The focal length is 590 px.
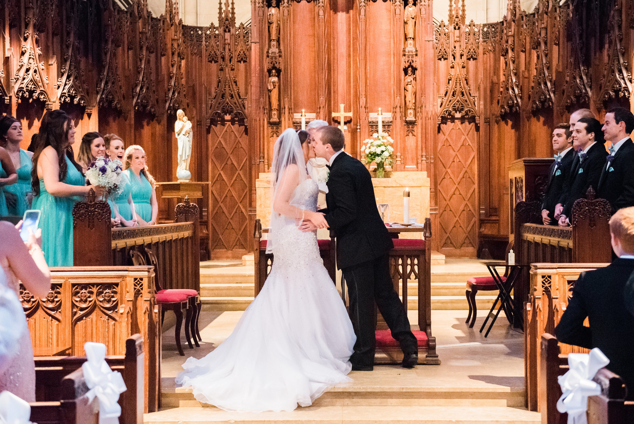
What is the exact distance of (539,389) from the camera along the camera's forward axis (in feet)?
12.5

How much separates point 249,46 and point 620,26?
6043 millimetres

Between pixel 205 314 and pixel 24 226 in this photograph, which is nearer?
pixel 24 226

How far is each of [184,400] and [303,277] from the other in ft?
3.86

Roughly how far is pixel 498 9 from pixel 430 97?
326cm

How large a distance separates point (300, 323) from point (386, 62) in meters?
6.83

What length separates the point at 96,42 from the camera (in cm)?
928

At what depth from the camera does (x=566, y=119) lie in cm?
942

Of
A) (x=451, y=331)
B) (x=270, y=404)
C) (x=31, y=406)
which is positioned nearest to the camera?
(x=31, y=406)

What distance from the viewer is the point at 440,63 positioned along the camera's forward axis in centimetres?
1070

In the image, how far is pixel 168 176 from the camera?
1080cm

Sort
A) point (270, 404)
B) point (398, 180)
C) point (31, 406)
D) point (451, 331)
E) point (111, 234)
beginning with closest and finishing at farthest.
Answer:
point (31, 406), point (270, 404), point (111, 234), point (451, 331), point (398, 180)

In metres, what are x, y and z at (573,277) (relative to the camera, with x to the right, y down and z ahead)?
(1.67, 0.43, 3.84)

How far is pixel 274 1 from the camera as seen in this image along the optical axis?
32.4 feet

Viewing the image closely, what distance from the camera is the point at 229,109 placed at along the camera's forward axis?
10781mm

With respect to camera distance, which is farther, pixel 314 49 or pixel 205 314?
pixel 314 49

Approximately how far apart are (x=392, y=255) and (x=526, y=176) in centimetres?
251

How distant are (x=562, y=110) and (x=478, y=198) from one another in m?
2.14

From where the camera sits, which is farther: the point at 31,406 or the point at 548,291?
the point at 548,291

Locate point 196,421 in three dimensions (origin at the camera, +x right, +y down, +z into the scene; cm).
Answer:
(-75, 130, 368)

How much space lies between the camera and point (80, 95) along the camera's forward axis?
8.72m

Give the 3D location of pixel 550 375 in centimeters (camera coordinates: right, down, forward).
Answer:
(106, 74, 269)

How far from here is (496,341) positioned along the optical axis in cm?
558
